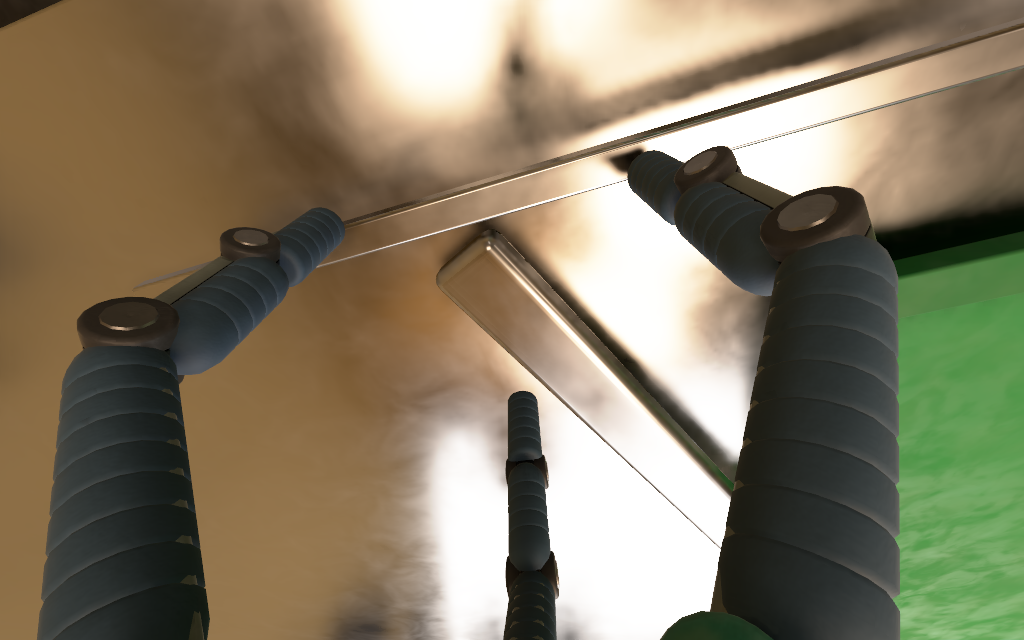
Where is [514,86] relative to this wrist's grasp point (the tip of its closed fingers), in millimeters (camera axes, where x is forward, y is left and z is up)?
(16, -7, 94)

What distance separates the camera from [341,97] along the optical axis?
0.185m

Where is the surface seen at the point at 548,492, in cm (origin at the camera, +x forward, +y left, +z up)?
(36.9, -3.5, -16.5)

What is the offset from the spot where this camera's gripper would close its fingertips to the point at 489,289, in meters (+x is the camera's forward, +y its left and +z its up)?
(0.050, 0.007, 0.001)

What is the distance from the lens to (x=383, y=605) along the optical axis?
0.512 m

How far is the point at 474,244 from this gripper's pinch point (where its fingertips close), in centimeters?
4.8

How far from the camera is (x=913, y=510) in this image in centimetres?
35.7

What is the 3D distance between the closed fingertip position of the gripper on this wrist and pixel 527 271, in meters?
0.050

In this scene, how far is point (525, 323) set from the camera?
226 mm

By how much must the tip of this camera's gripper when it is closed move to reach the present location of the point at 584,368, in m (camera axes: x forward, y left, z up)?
(0.074, -0.051, -0.047)

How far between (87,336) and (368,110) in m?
0.157

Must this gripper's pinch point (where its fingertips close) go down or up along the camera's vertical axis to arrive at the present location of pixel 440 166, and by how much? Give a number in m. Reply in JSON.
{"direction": "up", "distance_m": 0.064}

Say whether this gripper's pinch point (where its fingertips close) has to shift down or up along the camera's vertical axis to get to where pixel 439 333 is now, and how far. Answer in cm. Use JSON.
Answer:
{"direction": "down", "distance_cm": 2.6}

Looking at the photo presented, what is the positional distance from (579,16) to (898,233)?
220 mm

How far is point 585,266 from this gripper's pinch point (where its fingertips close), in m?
0.087

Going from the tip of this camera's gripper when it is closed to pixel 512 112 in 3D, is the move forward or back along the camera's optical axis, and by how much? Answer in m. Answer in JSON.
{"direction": "forward", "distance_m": 0.022}

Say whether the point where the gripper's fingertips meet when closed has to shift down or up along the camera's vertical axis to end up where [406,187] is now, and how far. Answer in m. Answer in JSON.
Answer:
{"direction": "up", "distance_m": 0.055}

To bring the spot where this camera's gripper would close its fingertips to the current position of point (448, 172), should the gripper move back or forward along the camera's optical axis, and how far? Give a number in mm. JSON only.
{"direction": "forward", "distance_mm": 38}

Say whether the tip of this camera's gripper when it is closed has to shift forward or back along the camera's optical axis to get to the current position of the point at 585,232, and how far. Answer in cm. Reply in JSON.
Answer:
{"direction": "forward", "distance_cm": 5.7}

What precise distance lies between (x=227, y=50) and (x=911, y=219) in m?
0.366
